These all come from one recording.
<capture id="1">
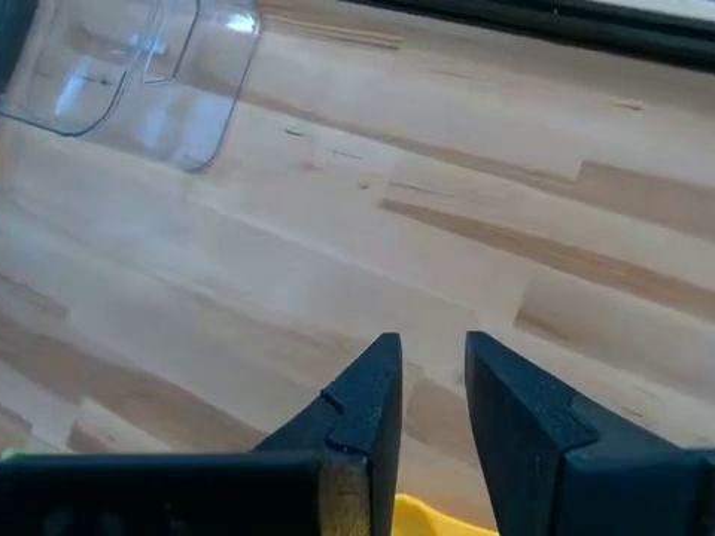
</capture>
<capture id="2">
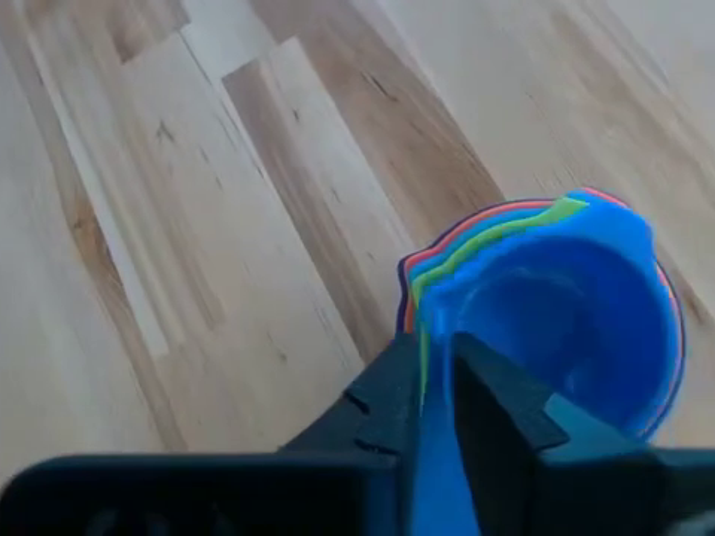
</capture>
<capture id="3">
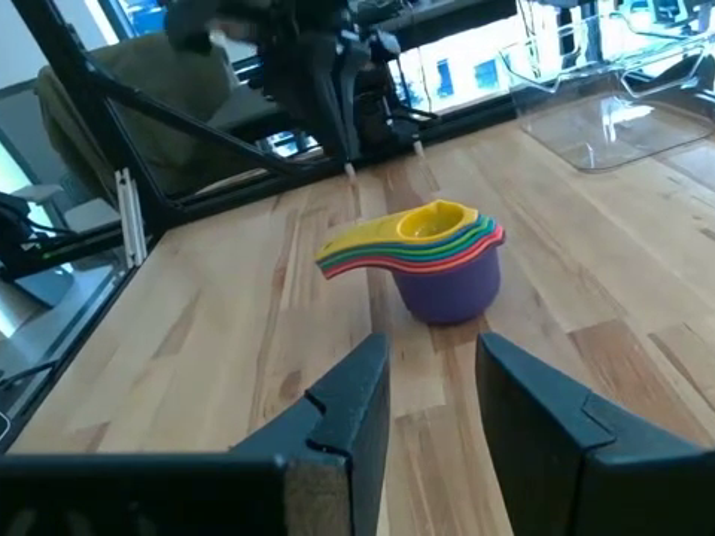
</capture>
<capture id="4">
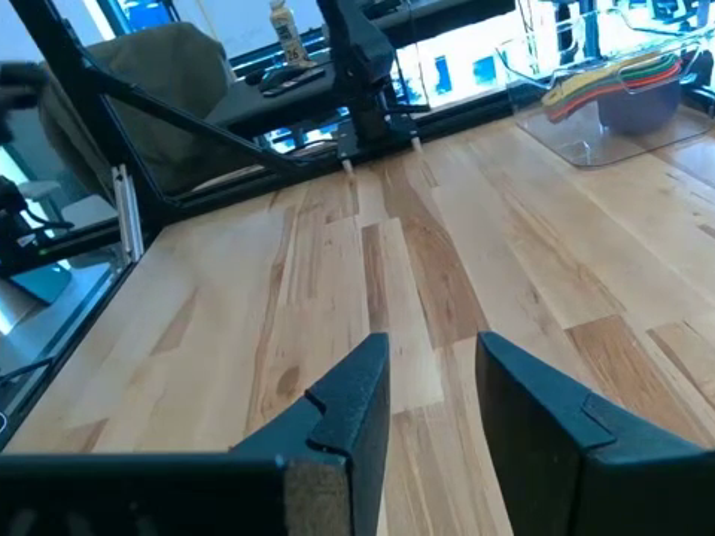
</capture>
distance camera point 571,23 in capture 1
Roughly 29.3 centimeters
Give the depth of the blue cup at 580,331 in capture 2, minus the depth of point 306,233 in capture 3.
-46.4 centimeters
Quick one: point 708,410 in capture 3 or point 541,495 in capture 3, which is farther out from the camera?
Point 708,410 in capture 3
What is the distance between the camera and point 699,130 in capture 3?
Roughly 47.5 centimeters
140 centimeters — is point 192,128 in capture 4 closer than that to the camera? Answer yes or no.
Yes
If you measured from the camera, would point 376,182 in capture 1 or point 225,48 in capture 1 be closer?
Point 376,182 in capture 1
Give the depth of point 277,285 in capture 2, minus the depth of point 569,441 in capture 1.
16.5 centimeters
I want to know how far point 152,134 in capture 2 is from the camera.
Roughly 25.4 centimeters
